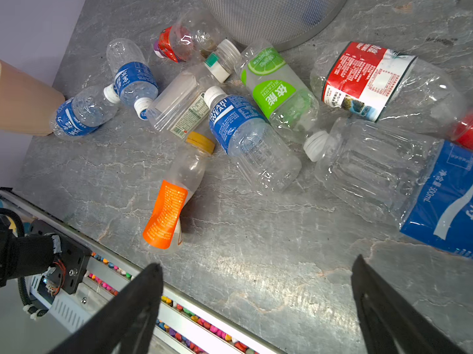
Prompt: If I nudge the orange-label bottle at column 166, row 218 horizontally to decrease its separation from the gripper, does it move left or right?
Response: right

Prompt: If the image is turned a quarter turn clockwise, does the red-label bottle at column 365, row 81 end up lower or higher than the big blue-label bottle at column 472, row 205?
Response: higher

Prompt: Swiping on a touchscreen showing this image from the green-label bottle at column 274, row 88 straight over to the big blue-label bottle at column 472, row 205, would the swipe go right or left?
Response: right

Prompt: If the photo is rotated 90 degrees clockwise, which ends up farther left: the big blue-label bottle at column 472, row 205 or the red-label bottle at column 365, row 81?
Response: the big blue-label bottle

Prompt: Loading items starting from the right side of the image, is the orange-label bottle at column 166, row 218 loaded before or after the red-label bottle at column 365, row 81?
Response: after

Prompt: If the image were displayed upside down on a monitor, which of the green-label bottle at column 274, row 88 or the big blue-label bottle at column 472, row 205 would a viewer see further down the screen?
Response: the green-label bottle

